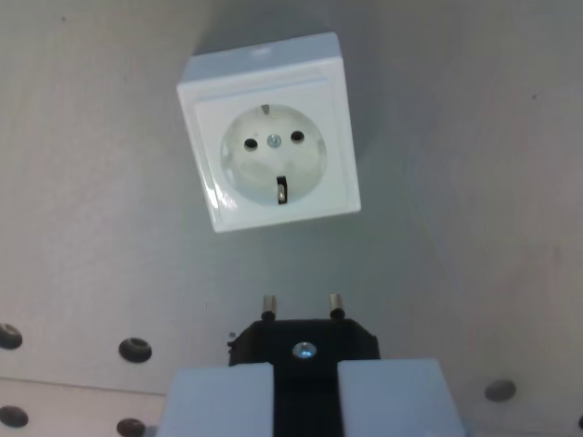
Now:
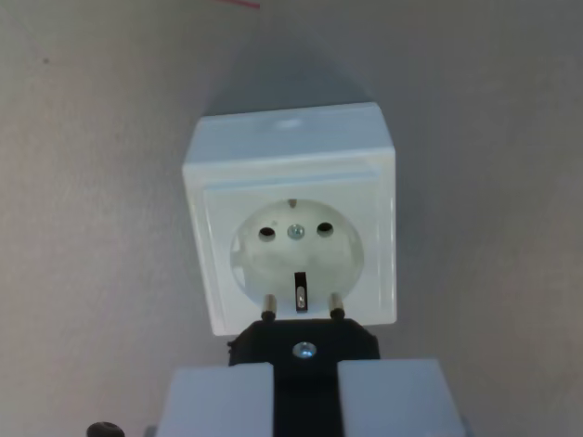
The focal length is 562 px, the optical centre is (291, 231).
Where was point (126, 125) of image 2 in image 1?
[130, 69]
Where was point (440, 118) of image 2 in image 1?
[390, 42]
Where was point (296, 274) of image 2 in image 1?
[278, 178]
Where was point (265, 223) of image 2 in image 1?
[248, 134]
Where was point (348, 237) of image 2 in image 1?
[316, 141]
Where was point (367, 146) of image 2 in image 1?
[321, 58]
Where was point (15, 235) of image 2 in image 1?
[45, 172]
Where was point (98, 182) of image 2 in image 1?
[111, 120]
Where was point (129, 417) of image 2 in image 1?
[152, 331]
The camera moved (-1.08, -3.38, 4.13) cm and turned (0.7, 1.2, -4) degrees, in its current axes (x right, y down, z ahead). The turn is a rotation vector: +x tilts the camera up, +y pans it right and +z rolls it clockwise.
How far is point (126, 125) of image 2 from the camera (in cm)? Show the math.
In image 1: (130, 69)
Lens distortion: small
Corrected for the turn = (130, 69) rotated by (-0.7, -1.2, 4) degrees = (129, 64)
Shift in y = 64 - 125 = -61 px
Pixels from centre = 64 - 231 = -167 px
Depth = (focal length × move down - pixels from centre × move ahead) / shift = (562 × (-3.38) - (-167) × 4.13) / (-61) = (-1899.56 - (-689.71)) / (-61) = -1209.85 / (-61) = 19.8 cm
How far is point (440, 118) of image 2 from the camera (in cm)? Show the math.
In image 1: (390, 42)
Lens distortion: small
Corrected for the turn = (390, 42) rotated by (-0.7, -1.2, 4) degrees = (390, 57)
Shift in y = 57 - 118 = -61 px
Pixels from centre = 57 - 231 = -174 px
Depth = (focal length × move down - pixels from centre × move ahead) / shift = (562 × (-3.38) - (-174) × 4.13) / (-61) = (-1899.56 - (-718.62)) / (-61) = -1180.94 / (-61) = 19.4 cm
